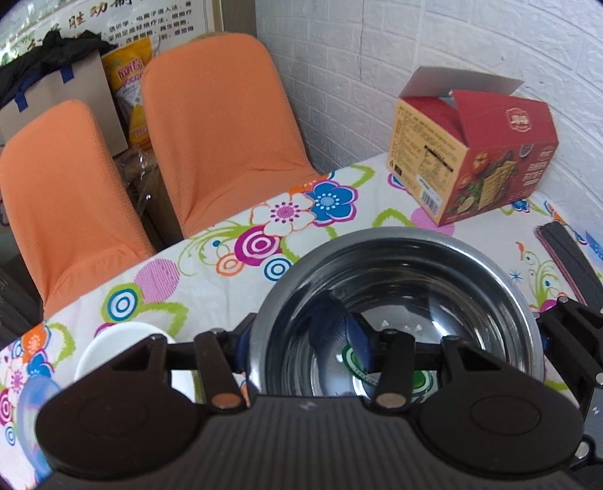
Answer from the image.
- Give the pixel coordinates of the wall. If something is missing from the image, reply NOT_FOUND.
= <402, 47>
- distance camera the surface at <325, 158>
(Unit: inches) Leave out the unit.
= 35.6
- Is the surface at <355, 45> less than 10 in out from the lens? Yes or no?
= no
